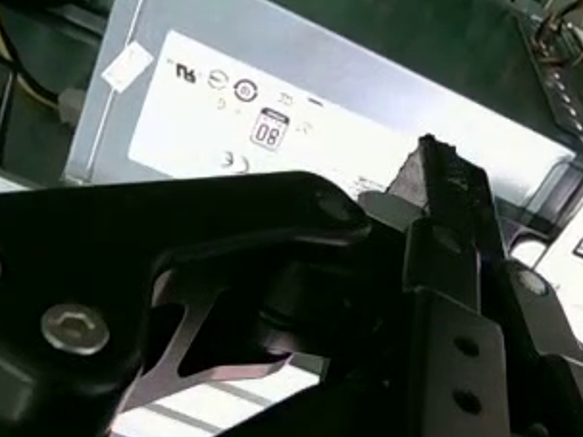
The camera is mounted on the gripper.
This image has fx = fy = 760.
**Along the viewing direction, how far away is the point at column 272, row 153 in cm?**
approximately 23 cm

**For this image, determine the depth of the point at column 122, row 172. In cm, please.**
approximately 24 cm

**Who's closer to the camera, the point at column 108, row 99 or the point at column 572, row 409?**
the point at column 572, row 409

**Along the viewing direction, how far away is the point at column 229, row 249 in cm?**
approximately 10 cm

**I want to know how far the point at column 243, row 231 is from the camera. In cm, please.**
approximately 10 cm

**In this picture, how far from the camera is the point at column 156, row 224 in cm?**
approximately 10 cm

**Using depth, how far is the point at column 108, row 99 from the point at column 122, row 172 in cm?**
approximately 2 cm

